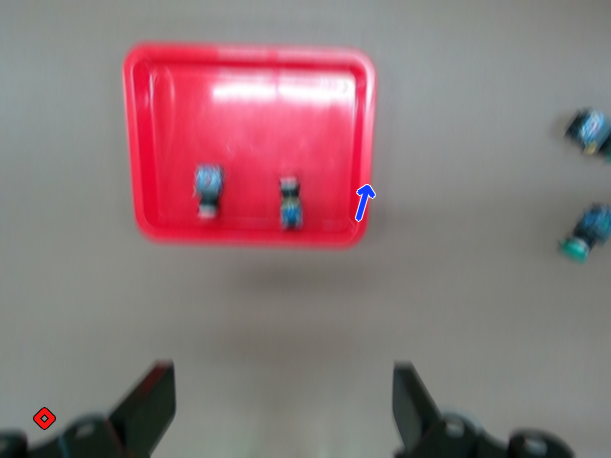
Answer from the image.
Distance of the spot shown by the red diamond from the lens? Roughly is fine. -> about 64 cm
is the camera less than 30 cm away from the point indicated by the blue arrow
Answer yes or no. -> no
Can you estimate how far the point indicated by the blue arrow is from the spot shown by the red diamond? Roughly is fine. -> about 68 cm
